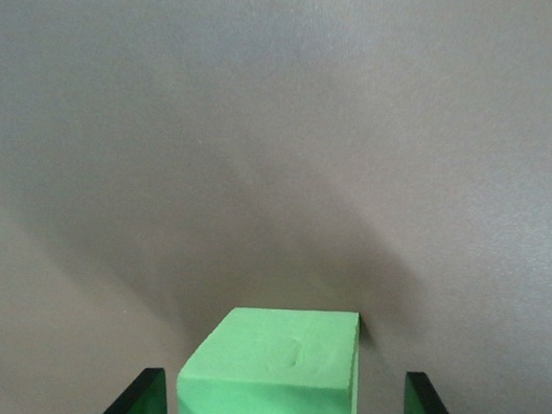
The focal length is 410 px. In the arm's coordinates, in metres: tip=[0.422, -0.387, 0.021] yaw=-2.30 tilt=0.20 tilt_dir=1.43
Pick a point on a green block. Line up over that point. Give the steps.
Green block: at (276, 360)
Where the gripper would land: (286, 391)
Error right in the image ≈ 0.001 m
Error up in the image ≈ 0.025 m
Image right, in the arm's axes = (cos(yaw), sin(yaw)) = (cos(-2.30), sin(-2.30)) = (-0.666, -0.746)
Image up, in the arm's axes = (-sin(yaw), cos(yaw)) = (0.746, -0.666)
Move = error right × image right + error up × image up = 0.001 × (-0.666, -0.746) + 0.025 × (0.746, -0.666) = (0.018, -0.017) m
Target = tip + move = (0.422, -0.387) + (0.018, -0.017) = (0.440, -0.404) m
Length of the move = √(0.018² + (-0.017)²) = 0.025 m
Lined up before moving (within 0.02 m)? 0.025 ≥ 0.02, so no
